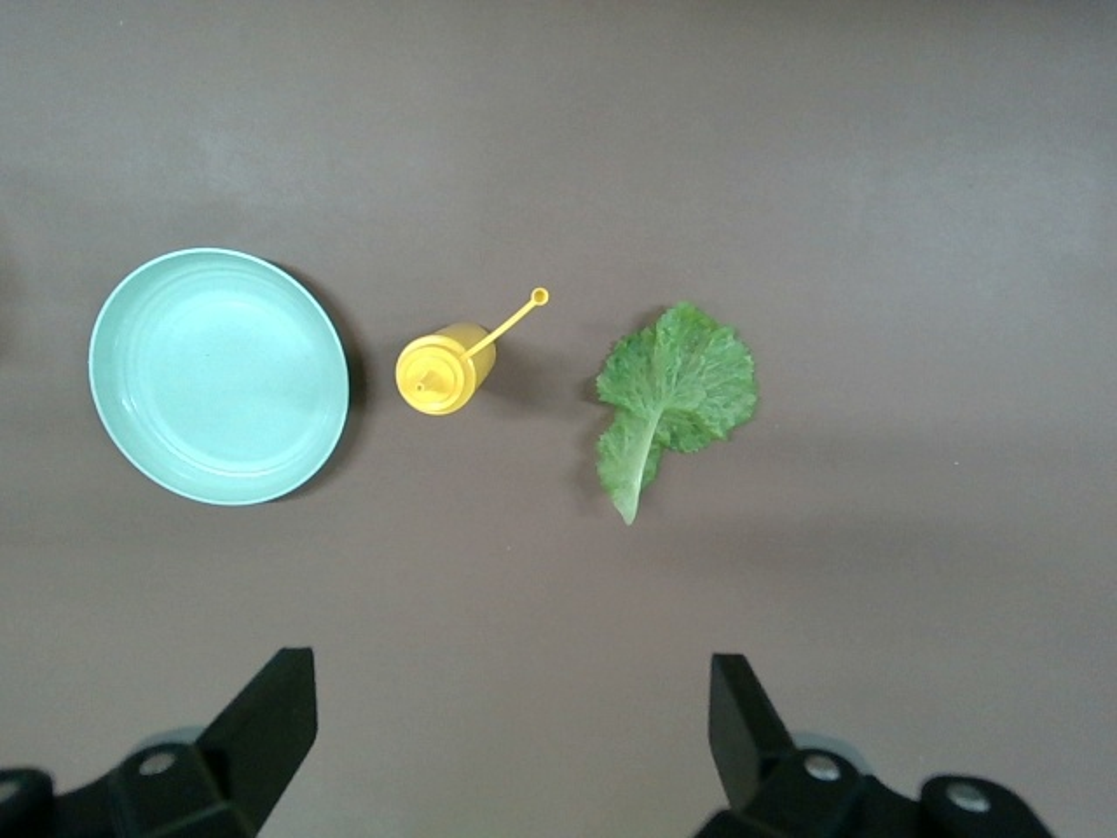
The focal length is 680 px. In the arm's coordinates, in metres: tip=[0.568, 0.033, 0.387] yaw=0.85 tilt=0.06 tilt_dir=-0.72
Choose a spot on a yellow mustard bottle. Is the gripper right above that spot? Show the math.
Yellow mustard bottle: pixel (444, 367)
Where the gripper would land: (544, 411)
Offset right in the image ≈ -0.054 m
Offset up in the image ≈ 0.051 m
Image right, in the arm's axes = (cos(yaw), sin(yaw)) = (cos(0.85), sin(0.85)) = (0.660, 0.751)
Image up, in the arm's axes = (-sin(yaw), cos(yaw)) = (-0.751, 0.660)
Move = offset right × image right + offset up × image up = -0.054 × (0.660, 0.751) + 0.051 × (-0.751, 0.660) = (-0.074, -0.007) m
New position = tip + move = (0.568, 0.033) + (-0.074, -0.007) = (0.494, 0.026) m
Distance to move = √((-0.074)² + (-0.007)²) = 0.074 m
Lined up (within 0.02 m)? 0.074 ≥ 0.02, so no
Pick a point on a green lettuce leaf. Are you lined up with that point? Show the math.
Green lettuce leaf: pixel (674, 391)
Where the gripper would land: (544, 411)
Offset right in the image ≈ 0.100 m
Offset up in the image ≈ 0.018 m
Image right, in the arm's axes = (cos(yaw), sin(yaw)) = (cos(0.85), sin(0.85)) = (0.660, 0.751)
Image up, in the arm's axes = (-sin(yaw), cos(yaw)) = (-0.751, 0.660)
Move = offset right × image right + offset up × image up = 0.100 × (0.660, 0.751) + 0.018 × (-0.751, 0.660) = (0.052, 0.087) m
New position = tip + move = (0.568, 0.033) + (0.052, 0.087) = (0.620, 0.120) m
Distance to move = √(0.052² + 0.087²) = 0.101 m
Lined up (within 0.02 m)? 0.101 ≥ 0.02, so no
